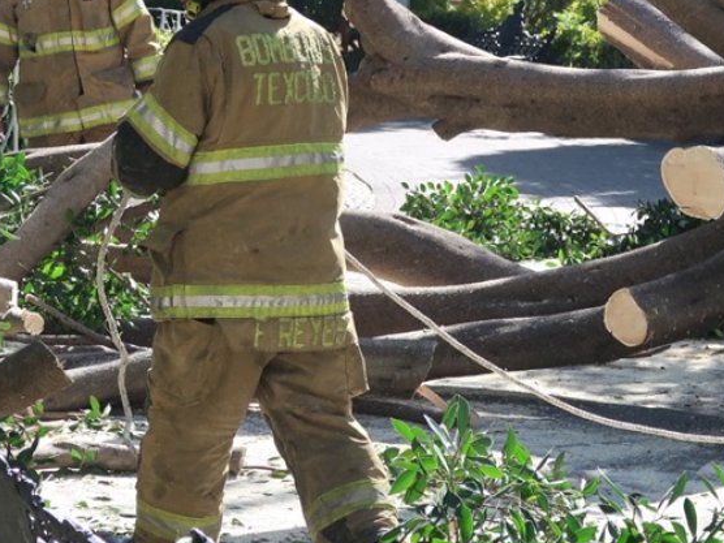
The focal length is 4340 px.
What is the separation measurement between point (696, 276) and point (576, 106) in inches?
45.5

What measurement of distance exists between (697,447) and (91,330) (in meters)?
2.19

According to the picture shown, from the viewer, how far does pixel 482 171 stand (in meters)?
22.8

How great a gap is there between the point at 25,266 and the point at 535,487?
22.9 ft

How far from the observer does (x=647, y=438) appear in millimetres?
15378

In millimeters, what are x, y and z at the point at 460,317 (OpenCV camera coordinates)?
(377, 175, 16665)

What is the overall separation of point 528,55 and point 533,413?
31.3 meters

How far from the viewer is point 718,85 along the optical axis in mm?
16085

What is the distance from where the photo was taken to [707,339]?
19.5 metres

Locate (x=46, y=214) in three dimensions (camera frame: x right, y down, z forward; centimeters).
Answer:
(-108, -20, 1488)

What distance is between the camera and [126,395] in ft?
48.0

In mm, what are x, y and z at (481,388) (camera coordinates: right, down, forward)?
(460, 452, 16781)

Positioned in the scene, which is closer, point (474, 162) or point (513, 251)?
point (513, 251)

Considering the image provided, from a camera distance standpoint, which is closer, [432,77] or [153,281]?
[153,281]

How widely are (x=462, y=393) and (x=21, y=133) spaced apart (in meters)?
2.94

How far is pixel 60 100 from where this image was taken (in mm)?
18283

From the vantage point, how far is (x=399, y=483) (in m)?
8.10

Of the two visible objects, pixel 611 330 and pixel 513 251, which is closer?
pixel 611 330

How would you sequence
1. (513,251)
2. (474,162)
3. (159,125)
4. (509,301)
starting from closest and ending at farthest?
(159,125) < (509,301) < (513,251) < (474,162)

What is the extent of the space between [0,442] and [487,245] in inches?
420

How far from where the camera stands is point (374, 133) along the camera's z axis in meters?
39.4

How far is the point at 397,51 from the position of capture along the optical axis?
16080 mm

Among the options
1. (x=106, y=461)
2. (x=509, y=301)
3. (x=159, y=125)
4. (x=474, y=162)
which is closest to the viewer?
(x=159, y=125)
